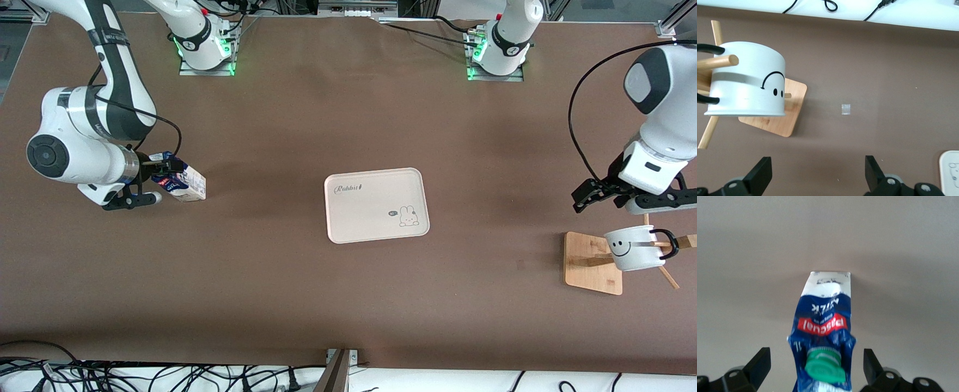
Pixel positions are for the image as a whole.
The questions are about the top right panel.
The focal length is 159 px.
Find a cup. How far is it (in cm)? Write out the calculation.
Pixel: (746, 81)
Endpoints: (744, 41), (744, 115)
Span in the image = 115 - 41 = 74 px
True span ~ 8.6 cm
Distance = focal length * true span / span in the image = 159 * 8.6 / 74 = 18.5 cm
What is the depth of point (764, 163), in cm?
13.4
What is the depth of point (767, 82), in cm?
18.9
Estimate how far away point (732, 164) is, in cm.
43.8
